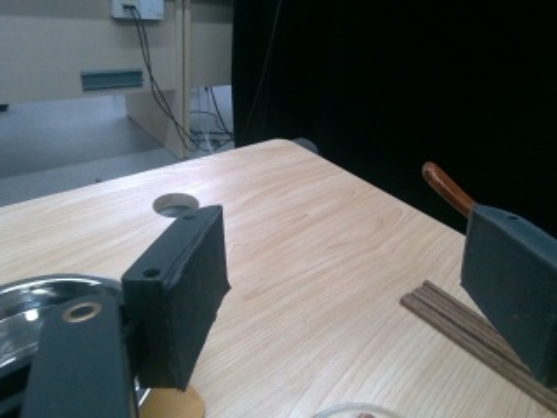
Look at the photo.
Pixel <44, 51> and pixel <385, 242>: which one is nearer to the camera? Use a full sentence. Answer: The nearer to the camera, of pixel <44, 51> and pixel <385, 242>, is pixel <385, 242>.
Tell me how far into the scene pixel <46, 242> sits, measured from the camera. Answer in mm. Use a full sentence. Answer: Relative to the camera, pixel <46, 242> sits at a depth of 360 mm.
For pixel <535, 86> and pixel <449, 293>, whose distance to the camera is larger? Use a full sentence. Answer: Of the two, pixel <535, 86> and pixel <449, 293>, the farther is pixel <535, 86>.
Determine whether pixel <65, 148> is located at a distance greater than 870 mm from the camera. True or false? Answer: True.
